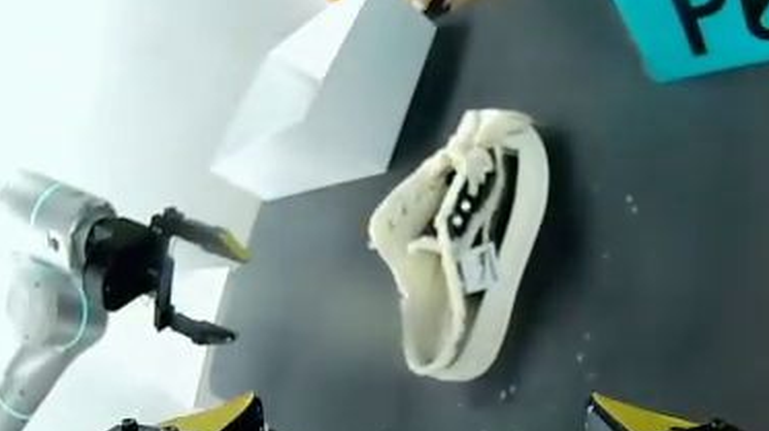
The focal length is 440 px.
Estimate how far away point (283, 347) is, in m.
0.594
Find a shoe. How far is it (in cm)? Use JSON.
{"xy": [466, 246], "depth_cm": 33.6}
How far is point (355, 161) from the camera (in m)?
0.578
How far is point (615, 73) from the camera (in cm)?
38.5
